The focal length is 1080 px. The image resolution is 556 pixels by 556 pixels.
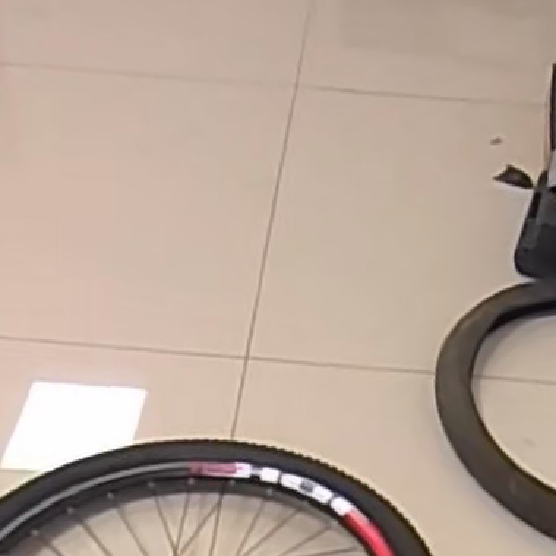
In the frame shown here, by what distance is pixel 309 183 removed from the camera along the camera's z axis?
2.137 metres

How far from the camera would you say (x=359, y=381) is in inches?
56.12

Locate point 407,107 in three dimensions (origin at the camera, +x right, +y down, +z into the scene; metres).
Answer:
(0.249, -0.327, 2.052)

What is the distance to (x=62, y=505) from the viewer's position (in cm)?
123.2

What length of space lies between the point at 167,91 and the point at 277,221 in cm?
34.4

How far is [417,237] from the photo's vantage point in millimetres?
2068

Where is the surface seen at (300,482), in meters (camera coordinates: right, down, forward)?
(0.026, 0.227, 1.218)

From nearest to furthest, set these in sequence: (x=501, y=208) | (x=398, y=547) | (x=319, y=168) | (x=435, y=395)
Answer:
(x=398, y=547)
(x=435, y=395)
(x=501, y=208)
(x=319, y=168)

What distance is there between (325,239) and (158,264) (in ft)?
1.231

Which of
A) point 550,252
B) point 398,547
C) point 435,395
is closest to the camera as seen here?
point 398,547

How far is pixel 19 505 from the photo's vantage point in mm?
1207

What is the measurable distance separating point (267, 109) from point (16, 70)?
20.00 inches

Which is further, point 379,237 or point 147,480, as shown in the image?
point 379,237

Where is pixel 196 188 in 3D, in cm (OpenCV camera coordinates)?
(-16.5, -18.4, 220.9)

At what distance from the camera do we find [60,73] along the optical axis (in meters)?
2.211

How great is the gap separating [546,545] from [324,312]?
0.935 meters

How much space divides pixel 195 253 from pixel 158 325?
169mm

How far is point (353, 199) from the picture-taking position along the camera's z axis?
2110mm

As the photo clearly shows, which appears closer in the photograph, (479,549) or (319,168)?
(479,549)

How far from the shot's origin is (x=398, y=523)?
1130mm

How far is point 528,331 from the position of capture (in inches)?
58.88

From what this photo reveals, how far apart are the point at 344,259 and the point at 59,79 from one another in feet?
2.274
